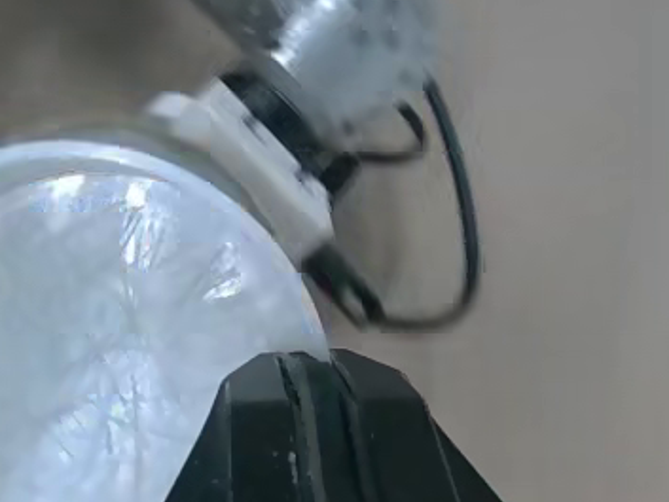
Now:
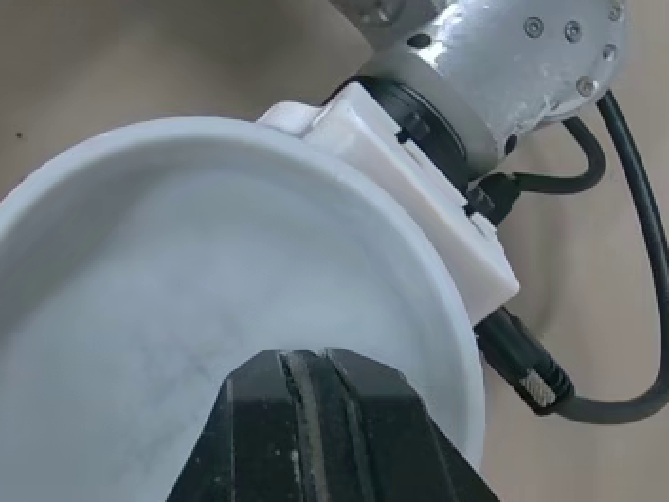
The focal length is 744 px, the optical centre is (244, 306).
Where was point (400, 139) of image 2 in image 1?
[255, 128]
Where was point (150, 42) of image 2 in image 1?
[27, 33]
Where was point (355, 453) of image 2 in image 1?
on the gripper
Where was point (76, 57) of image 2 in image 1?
out of view
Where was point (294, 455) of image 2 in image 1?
on the gripper
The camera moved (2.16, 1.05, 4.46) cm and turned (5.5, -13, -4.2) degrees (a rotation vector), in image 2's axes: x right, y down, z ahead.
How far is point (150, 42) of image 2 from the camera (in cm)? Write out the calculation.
In image 1: (27, 33)
Lens distortion: small
With the camera's turn undone = (27, 33) rotated by (-5.5, 13, 4.2) degrees = (222, 112)
Disparity in x = 222 − 150 = 72 px
Pixels from centre = 222 − 244 = -22 px
Depth = (focal length × move right − pixels from centre × move ahead) / disparity = (744 × 2.16 − (-22) × 4.46) / 72 = (1607.04 − (-98.12)) / 72 = 1705.16 / 72 = 23.7 cm
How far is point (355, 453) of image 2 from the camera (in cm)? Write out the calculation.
In image 1: it moves with the camera, so can't triangulate
Estimated depth ≈ 6.9 cm
